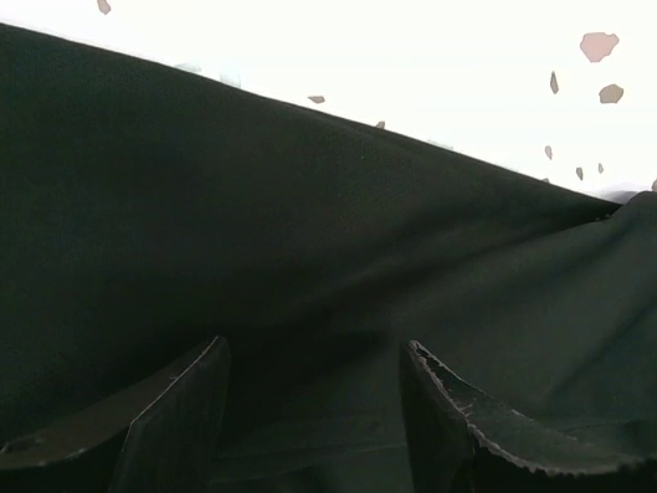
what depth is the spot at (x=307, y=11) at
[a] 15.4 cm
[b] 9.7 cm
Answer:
a
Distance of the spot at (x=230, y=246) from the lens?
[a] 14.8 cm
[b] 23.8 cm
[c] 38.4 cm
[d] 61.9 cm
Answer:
a
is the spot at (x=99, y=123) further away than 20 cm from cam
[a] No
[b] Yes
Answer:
a
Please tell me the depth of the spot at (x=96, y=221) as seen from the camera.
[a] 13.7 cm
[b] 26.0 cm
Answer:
a
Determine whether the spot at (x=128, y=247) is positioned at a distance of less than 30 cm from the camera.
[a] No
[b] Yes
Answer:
b
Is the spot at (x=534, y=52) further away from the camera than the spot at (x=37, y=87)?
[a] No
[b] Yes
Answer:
b
